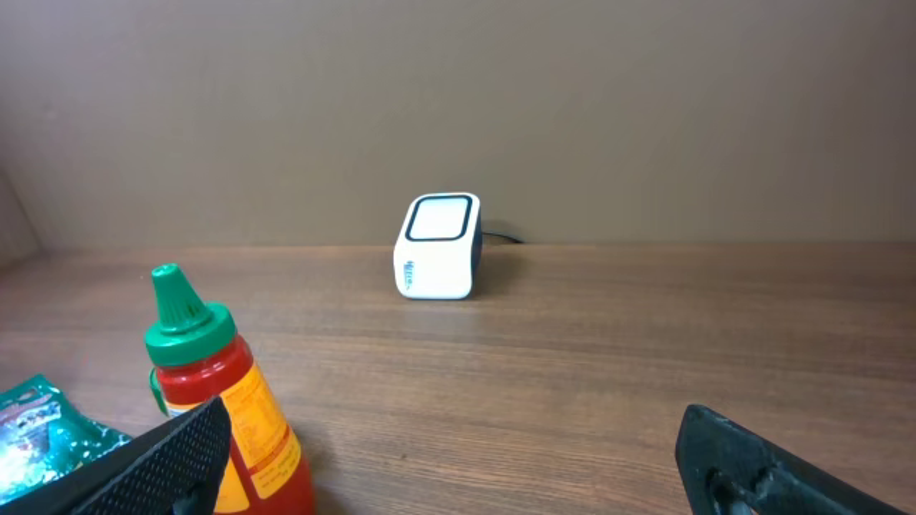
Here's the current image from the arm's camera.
Before grasping the bottle at <215, 386>, does the gripper need to go left?
[a] Yes
[b] No
Answer: [a] Yes
if the hand moves 20 centimetres straight ahead, does it still fall short of the bottle at <215, 386>
[a] Yes
[b] No
Answer: [b] No
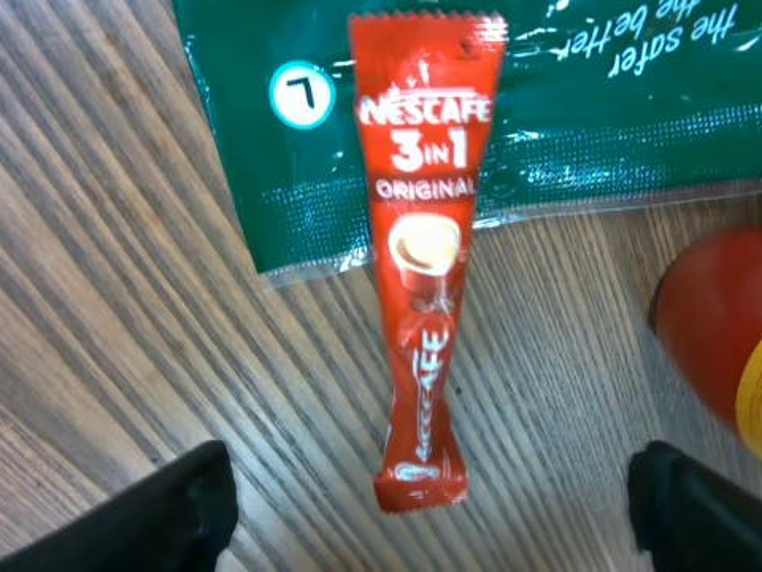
Before grasping the green packet at <518, 127>, does the gripper need to go left?
[a] No
[b] Yes
Answer: [a] No
if the hand moves 10 centimetres straight ahead, does it still fall short of the green packet at <518, 127>
[a] Yes
[b] No
Answer: [b] No
